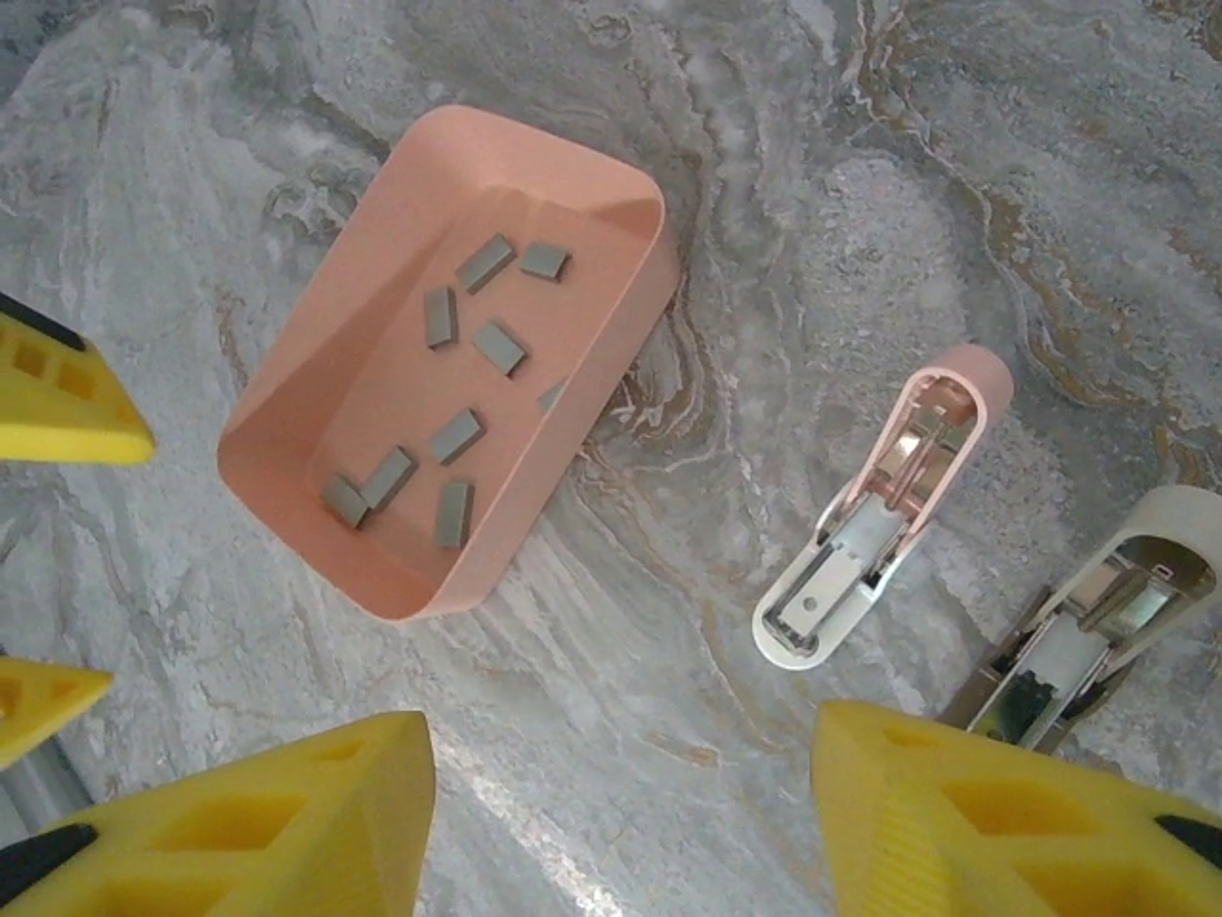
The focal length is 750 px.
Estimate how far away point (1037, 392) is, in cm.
23.5
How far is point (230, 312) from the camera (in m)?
0.385
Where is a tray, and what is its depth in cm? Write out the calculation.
Position in the image: (631, 211)
Opposite edges: (319, 573), (578, 145)
Size in the image = √((578 - 319)² + (573 - 145)²) = 500 px
Real size ≈ 18.3 cm
Depth = focal length · real size / size in the image = 750 · 18.3 / 500 = 27.4 cm
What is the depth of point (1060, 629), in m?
0.198
